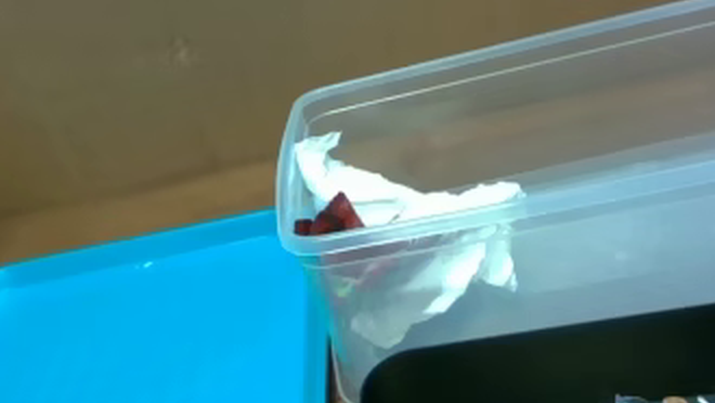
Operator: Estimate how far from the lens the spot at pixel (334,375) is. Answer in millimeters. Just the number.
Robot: 368
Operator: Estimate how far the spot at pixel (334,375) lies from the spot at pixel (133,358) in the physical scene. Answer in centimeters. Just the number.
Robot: 13.2
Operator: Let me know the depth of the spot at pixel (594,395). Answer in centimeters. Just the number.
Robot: 31.7
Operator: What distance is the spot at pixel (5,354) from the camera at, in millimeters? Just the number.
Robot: 448
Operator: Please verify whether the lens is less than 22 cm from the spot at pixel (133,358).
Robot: no
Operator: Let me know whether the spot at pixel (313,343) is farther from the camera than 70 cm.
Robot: no
